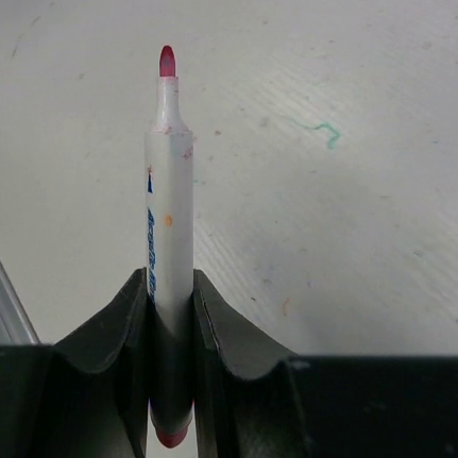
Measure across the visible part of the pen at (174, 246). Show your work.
Physical size ≈ 1.1 cm
Edge pixels: (148, 246), (192, 246)
Size in pixels = 192 - 148 = 44 px
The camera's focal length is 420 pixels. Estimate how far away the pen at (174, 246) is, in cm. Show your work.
Depth = focal length * physical size / size in pixels = 420 * 1.1 / 44 = 10.5 cm
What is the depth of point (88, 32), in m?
0.33
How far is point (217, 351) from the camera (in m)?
0.08
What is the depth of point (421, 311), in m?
0.18
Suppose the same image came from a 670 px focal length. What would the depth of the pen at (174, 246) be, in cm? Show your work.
Depth = focal length * physical size / size in pixels = 670 * 1.1 / 44 = 16.8 cm
